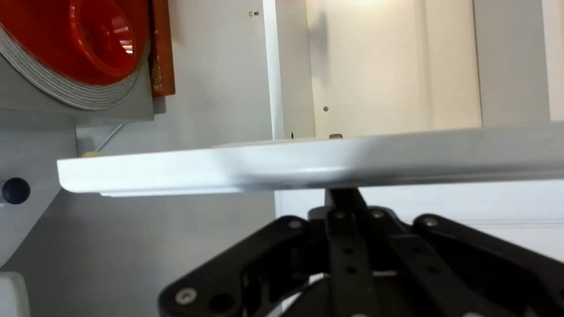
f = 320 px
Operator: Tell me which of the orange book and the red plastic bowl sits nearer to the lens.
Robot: The red plastic bowl is closer to the camera.
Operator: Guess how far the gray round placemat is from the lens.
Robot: The gray round placemat sits about 583 millimetres away.
